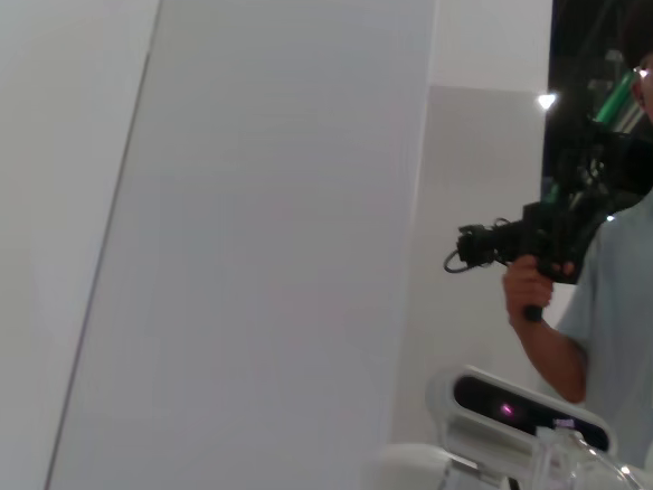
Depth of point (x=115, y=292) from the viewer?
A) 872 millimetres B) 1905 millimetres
A
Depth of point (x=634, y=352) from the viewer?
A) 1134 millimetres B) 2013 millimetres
A
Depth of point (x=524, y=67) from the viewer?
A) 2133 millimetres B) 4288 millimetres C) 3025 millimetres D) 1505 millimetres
A
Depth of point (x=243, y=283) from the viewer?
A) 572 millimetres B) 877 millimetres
B
